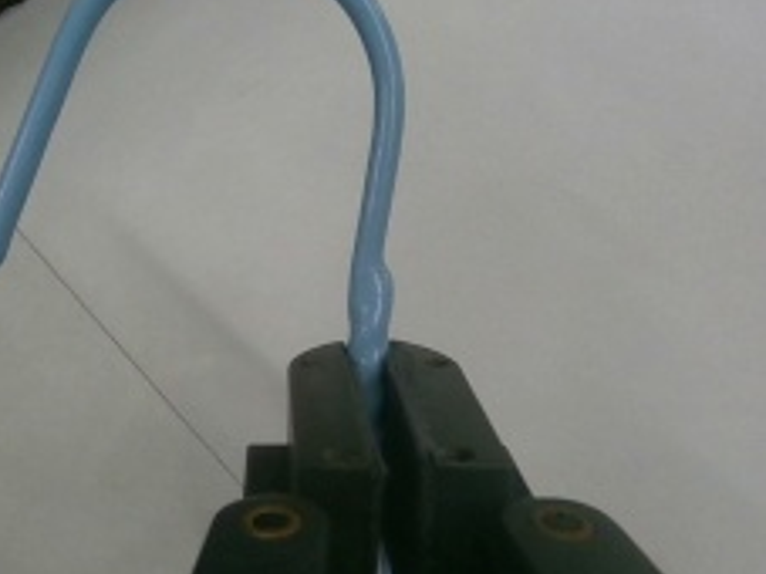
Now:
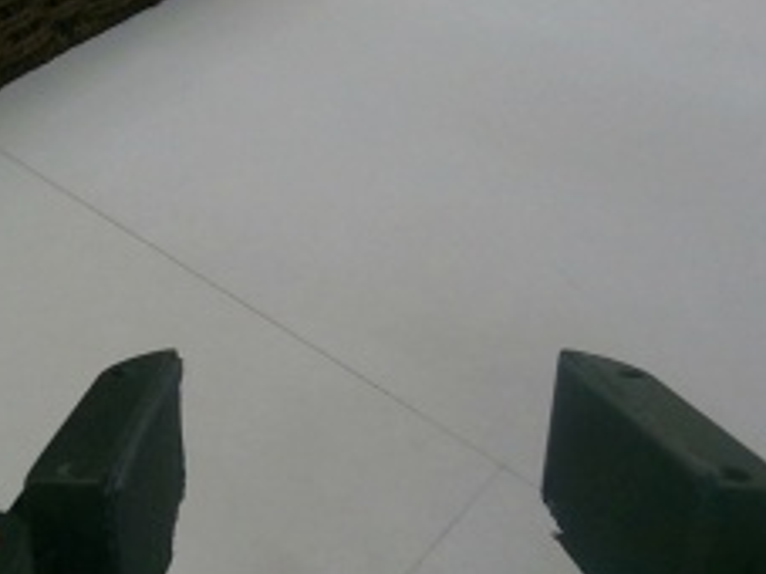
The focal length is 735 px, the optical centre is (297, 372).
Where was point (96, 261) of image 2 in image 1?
[111, 439]
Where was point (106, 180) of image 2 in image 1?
[124, 274]
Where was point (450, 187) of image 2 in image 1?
[613, 387]
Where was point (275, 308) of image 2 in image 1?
out of view
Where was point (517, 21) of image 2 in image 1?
[739, 41]
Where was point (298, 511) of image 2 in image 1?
out of view
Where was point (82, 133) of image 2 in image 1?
[90, 162]
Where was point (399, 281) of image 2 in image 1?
hidden
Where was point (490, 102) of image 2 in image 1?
[684, 217]
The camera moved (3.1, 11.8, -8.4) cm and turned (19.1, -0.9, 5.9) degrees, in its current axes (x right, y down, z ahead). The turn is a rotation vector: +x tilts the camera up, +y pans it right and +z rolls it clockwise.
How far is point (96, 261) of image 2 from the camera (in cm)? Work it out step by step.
In image 1: (111, 439)
Lens distortion: small
With the camera's turn undone = (111, 439) rotated by (-19.1, 0.9, -5.9) degrees = (128, 724)
Shift in y = 724 - 261 = 463 px
Pixels from centre = 724 - 372 = 352 px
Depth = (focal length · move down - pixels from centre · move ahead) / shift = (735 · 11.8 - 352 · (-8.4)) / 463 = (8673 - (-2956.8)) / 463 = 11629.8 / 463 = 25.1 cm
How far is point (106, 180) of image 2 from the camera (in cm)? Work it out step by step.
In image 1: (124, 274)
Lens distortion: small
With the camera's turn undone = (124, 274) rotated by (-19.1, 0.9, -5.9) degrees = (137, 539)
Shift in y = 539 - 180 = 359 px
Pixels from centre = 539 - 372 = 167 px
Depth = (focal length · move down - pixels from centre · move ahead) / shift = (735 · 11.8 - 167 · (-8.4)) / 359 = (8673 - (-1402.8)) / 359 = 10075.8 / 359 = 28.1 cm
